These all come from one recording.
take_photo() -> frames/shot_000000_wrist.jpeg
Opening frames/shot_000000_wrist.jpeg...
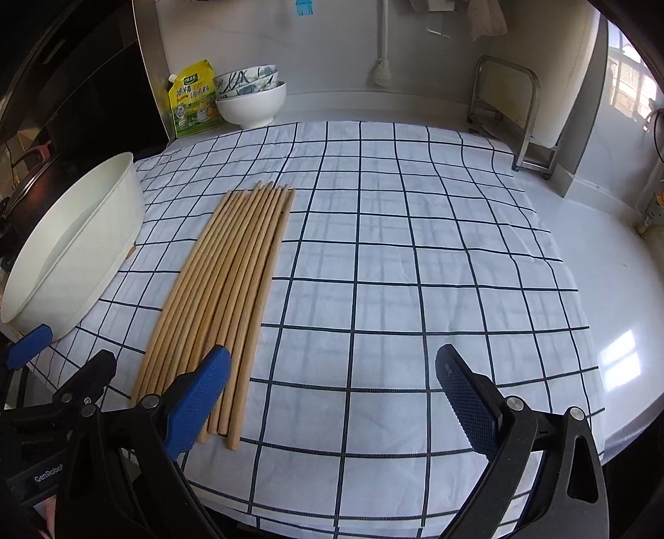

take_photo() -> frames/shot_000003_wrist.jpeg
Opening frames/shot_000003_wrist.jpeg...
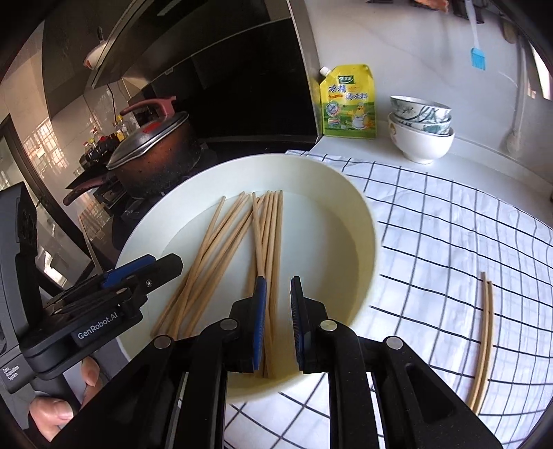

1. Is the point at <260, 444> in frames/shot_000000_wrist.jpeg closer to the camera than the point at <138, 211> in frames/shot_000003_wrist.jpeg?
Yes.
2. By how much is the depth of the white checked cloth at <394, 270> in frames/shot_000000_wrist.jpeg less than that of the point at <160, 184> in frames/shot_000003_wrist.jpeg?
13.4 centimetres.
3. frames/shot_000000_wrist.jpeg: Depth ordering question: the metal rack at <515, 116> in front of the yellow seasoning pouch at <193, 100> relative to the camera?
Yes.
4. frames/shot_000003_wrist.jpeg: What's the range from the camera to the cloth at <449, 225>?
22.1 centimetres.
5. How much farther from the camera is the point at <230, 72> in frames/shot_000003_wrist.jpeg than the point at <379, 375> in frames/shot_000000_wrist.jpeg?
25.0 centimetres.
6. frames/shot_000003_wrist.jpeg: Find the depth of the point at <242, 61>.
35.7 centimetres.
